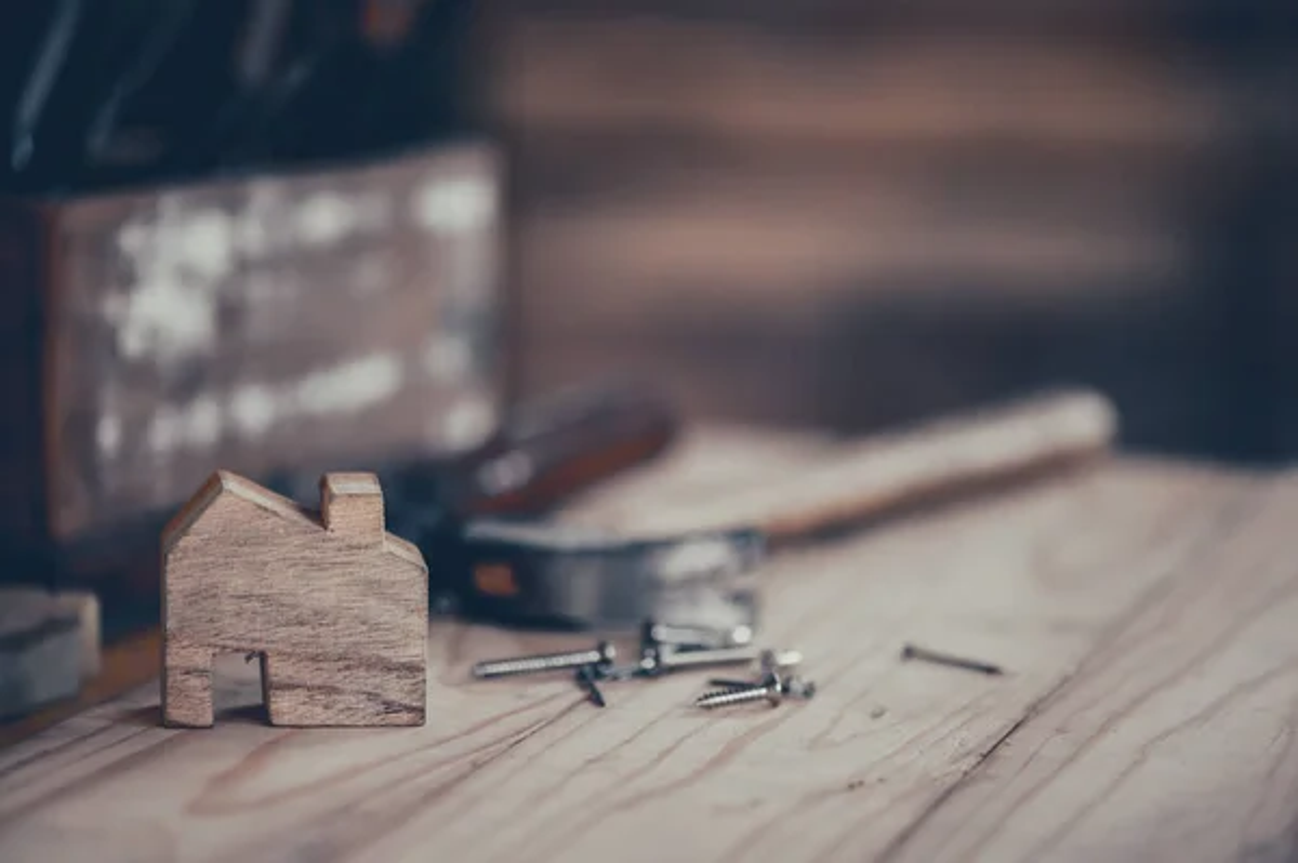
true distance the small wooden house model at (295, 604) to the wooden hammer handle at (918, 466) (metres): 0.25
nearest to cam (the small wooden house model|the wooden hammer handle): small wooden house model
